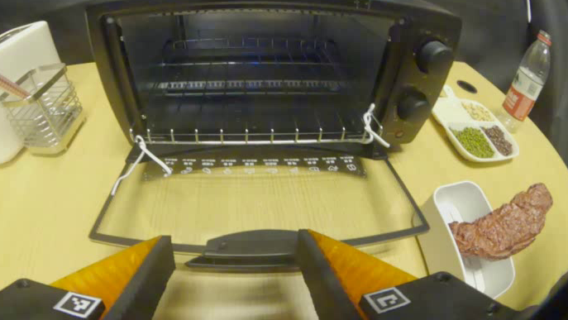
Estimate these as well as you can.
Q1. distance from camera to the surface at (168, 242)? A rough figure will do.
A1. approximately 14 cm

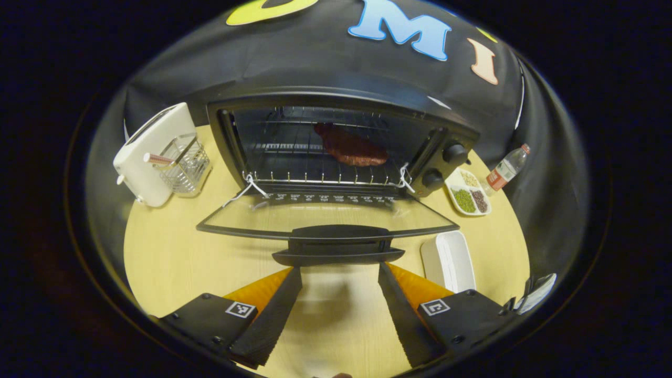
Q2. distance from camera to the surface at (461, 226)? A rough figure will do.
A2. approximately 27 cm

